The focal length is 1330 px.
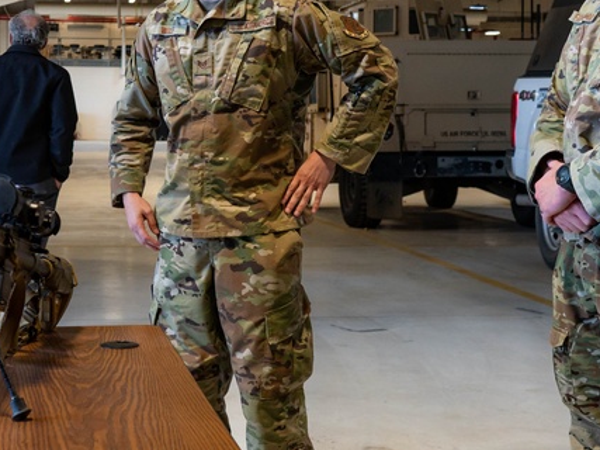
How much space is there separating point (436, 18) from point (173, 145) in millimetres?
11040

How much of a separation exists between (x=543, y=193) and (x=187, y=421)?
111 cm

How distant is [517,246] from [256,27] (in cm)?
823

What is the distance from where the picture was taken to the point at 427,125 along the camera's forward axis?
11980 millimetres

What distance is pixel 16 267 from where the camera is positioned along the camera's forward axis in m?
2.63

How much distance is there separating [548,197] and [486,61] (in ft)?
30.8

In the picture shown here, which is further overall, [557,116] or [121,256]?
[121,256]

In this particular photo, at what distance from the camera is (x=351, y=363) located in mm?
6487

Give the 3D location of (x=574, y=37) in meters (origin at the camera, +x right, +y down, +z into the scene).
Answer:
(0.68, -0.47, 3.32)

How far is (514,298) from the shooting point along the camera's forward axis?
8.48 meters

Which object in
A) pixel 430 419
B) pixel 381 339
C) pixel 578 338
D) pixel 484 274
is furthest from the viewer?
pixel 484 274

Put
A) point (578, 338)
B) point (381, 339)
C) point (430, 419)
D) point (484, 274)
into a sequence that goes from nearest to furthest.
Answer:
point (578, 338)
point (430, 419)
point (381, 339)
point (484, 274)

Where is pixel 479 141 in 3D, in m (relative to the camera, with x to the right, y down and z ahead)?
(1.63, -0.76, 12.09)

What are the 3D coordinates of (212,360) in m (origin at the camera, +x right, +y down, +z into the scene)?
(-0.23, 0.36, 3.58)

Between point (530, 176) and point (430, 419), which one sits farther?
point (430, 419)

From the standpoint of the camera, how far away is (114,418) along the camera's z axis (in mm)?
2239

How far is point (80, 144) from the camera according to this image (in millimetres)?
37011

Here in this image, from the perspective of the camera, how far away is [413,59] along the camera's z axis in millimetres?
11941

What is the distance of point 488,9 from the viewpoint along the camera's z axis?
38.2 metres

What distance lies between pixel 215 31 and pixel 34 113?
3.84 metres

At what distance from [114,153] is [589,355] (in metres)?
1.45

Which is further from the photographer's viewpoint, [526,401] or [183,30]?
[526,401]

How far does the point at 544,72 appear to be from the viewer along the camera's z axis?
8.82m
